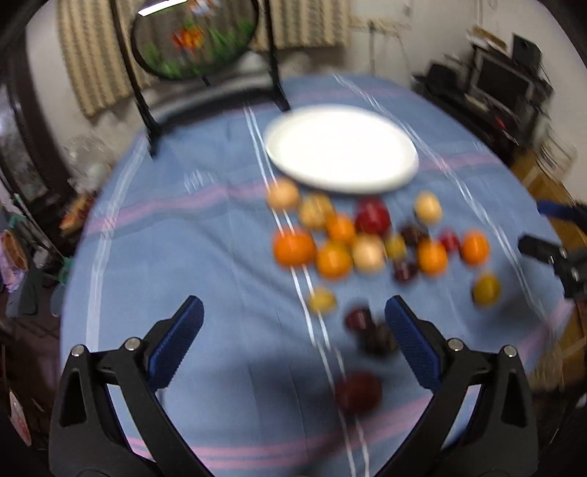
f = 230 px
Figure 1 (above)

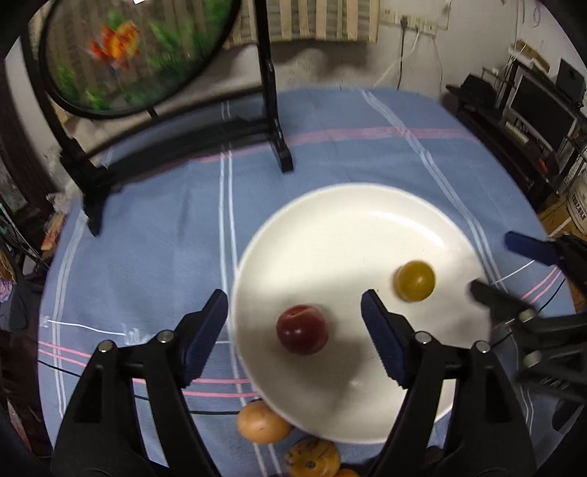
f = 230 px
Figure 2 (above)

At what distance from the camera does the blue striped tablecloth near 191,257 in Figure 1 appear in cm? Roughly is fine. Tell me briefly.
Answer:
Depth: 26 centimeters.
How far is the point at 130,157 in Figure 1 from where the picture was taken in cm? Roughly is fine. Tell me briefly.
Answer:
Maybe 44 centimeters.
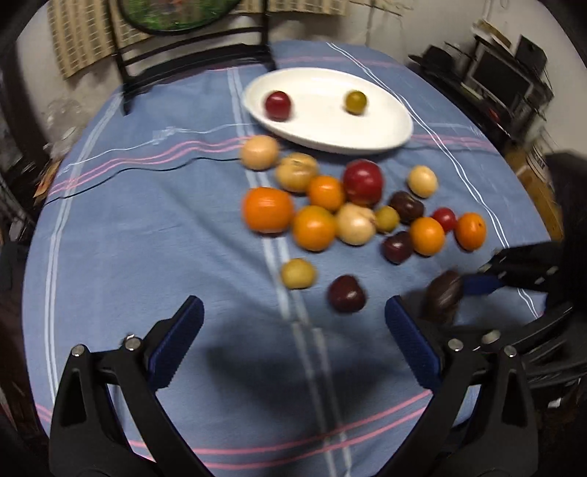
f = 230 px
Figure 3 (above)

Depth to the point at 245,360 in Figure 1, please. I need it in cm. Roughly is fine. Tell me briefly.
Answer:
Estimated at 19 centimeters.
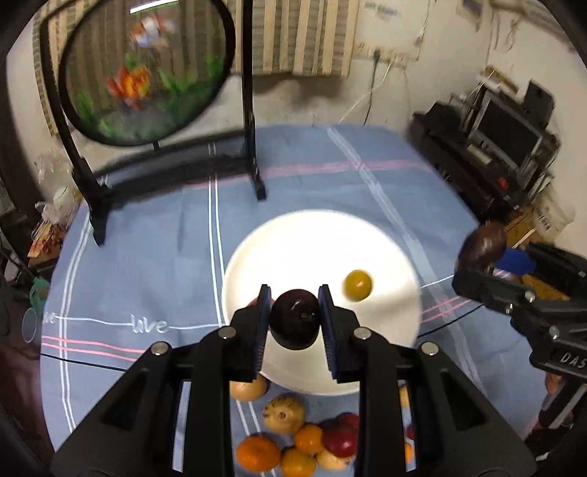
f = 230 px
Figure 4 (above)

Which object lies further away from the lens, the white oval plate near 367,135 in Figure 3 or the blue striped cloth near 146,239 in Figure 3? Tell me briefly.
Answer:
Probably the white oval plate.
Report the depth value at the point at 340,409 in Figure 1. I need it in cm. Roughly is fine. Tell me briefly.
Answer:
That's 15 centimeters.
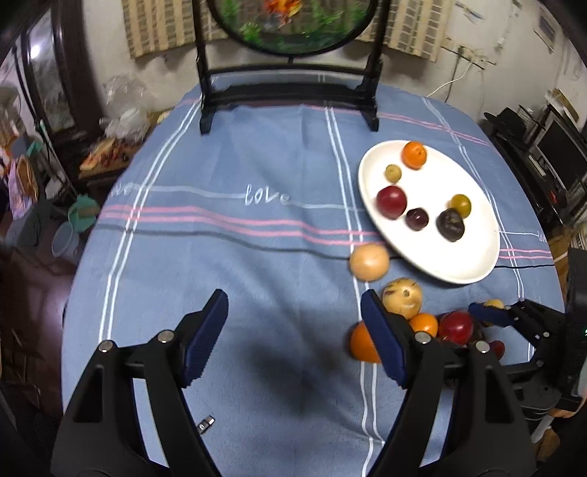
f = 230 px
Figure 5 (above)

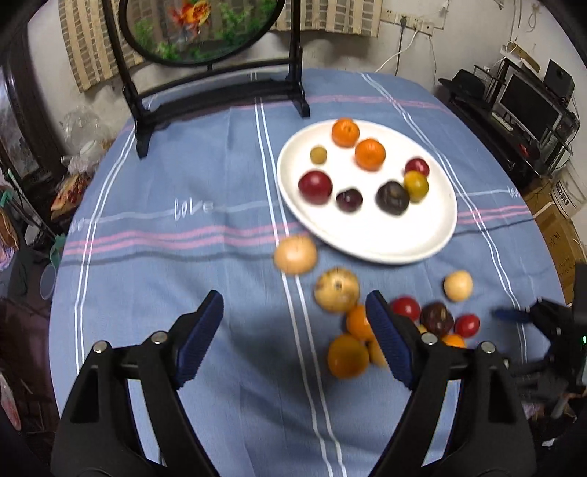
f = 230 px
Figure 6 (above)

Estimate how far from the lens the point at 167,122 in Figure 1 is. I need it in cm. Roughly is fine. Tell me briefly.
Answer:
Somewhere near 46 centimeters.
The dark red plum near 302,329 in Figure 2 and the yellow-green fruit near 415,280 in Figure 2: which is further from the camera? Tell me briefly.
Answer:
The yellow-green fruit sits farther back.
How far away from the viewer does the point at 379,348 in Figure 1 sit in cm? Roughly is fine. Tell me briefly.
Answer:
Close to 16 centimeters.
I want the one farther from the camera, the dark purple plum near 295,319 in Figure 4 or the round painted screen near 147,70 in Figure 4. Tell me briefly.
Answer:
The round painted screen is deeper.
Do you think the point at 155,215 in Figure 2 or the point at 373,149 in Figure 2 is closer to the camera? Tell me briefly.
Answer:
The point at 155,215 in Figure 2 is nearer.
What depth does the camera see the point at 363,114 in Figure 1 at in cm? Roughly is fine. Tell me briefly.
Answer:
It's 40 centimeters away.
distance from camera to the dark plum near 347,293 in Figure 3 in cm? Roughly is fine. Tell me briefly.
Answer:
16 centimeters or so.
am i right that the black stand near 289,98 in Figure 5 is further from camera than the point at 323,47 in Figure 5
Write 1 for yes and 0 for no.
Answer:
1
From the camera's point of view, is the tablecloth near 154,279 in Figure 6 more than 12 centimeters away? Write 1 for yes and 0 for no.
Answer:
1
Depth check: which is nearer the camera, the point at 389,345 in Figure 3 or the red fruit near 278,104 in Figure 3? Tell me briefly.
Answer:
Looks like the point at 389,345 in Figure 3.
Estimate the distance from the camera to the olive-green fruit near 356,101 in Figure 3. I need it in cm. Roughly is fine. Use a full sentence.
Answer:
The camera is 29 centimeters from the olive-green fruit near 356,101 in Figure 3.
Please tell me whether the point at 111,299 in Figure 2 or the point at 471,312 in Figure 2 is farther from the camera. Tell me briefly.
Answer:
That would be the point at 111,299 in Figure 2.
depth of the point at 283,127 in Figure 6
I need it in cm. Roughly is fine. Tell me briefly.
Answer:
The depth is 38 centimeters.
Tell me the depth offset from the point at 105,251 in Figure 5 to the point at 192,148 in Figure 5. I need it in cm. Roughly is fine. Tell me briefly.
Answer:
The gap is 12 centimeters.
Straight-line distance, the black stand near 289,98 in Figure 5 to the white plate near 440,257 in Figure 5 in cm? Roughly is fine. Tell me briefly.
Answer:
About 40 centimeters, straight-line.
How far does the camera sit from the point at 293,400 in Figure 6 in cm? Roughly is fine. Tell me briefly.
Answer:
The depth is 17 centimeters.
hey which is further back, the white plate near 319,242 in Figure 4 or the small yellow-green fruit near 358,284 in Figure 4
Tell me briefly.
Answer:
The more distant is the white plate.
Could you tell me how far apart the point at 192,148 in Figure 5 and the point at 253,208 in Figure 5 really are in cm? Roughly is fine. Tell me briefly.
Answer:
roughly 18 centimeters
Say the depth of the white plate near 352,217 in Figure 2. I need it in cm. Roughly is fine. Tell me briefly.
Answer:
I'd estimate 24 centimeters.
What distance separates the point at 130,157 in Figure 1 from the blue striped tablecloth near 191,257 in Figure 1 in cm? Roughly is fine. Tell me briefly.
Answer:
40 centimeters
